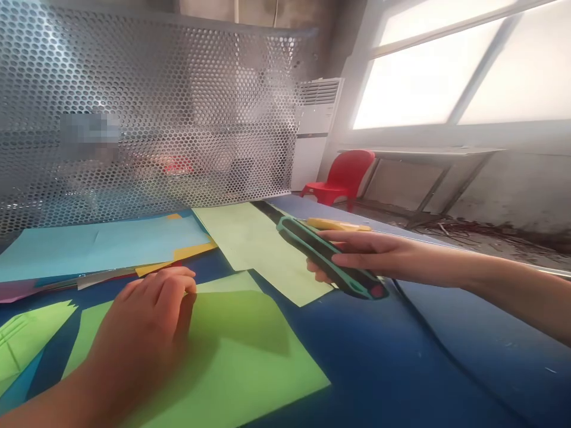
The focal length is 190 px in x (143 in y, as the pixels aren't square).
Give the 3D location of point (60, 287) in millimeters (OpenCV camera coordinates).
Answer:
(-303, 140, 170)

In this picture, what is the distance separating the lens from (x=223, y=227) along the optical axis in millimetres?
378

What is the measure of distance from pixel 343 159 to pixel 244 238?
6.781 ft

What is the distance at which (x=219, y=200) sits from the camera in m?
0.524

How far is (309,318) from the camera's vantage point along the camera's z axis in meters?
0.228

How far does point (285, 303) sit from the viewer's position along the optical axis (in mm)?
236

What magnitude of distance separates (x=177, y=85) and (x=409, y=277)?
1038 mm

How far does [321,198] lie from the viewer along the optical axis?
2.232 meters

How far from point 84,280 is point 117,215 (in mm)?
234

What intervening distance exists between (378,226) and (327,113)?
8.274 ft

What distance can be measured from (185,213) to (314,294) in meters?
0.353

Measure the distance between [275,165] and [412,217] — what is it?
205.5 centimetres

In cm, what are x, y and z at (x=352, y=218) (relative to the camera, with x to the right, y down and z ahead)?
(13.9, 1.2, 51.1)

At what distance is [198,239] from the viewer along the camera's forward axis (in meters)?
0.324

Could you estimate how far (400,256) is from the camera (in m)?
0.214

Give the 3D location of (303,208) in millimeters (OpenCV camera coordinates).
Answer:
(43, -18, 555)

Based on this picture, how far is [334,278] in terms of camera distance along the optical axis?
23.8 cm

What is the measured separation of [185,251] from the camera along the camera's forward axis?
0.925 feet
